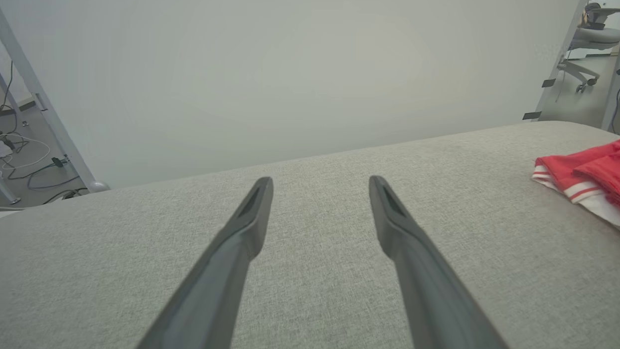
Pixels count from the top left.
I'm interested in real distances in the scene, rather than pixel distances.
From point (291, 324) to point (278, 91) it is forty-five centimetres.
From point (83, 300) to point (550, 197) it is forty-six centimetres.
From point (114, 238) to point (420, 44) it is sixty-two centimetres.
Depth comparison of point (83, 300) and point (420, 44): the farther is point (420, 44).
Point (547, 308) is at a depth of sixteen centimetres.
Ranking point (114, 238) and point (291, 324) by depth, the farther comes out as point (114, 238).
